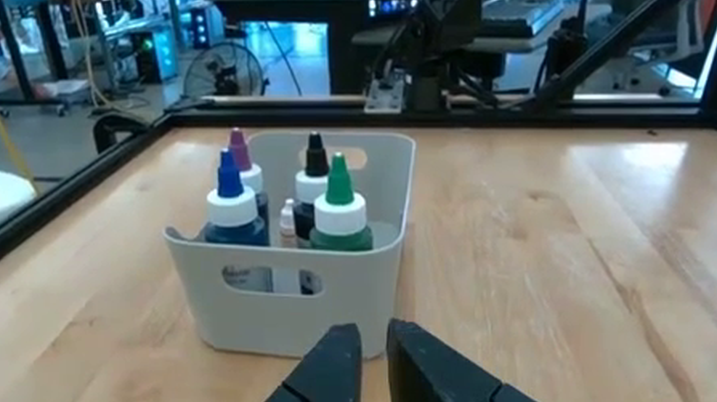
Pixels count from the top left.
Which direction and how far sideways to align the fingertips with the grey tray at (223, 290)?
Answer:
6.5 centimeters to the left.
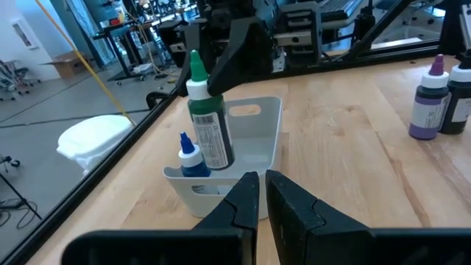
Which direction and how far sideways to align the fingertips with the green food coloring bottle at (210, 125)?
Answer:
3.6 centimeters to the left.
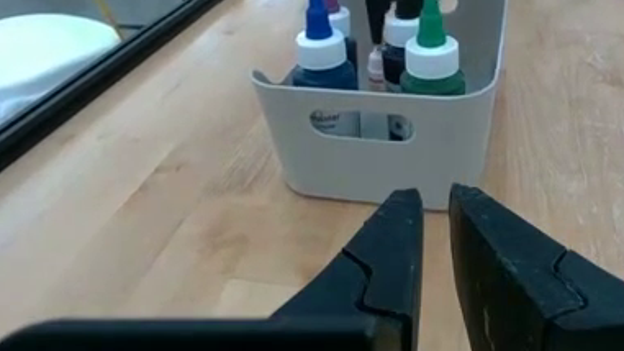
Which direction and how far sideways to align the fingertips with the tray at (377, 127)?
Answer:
1.3 centimeters to the left.
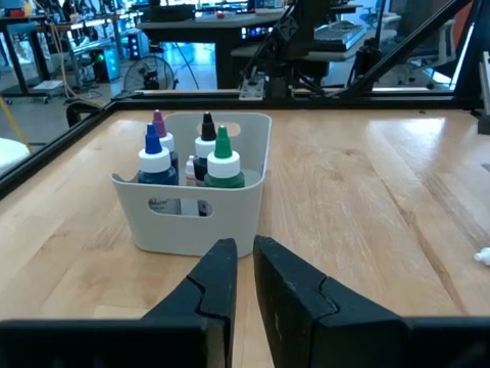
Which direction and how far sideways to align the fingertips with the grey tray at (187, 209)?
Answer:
3.3 centimeters to the left.
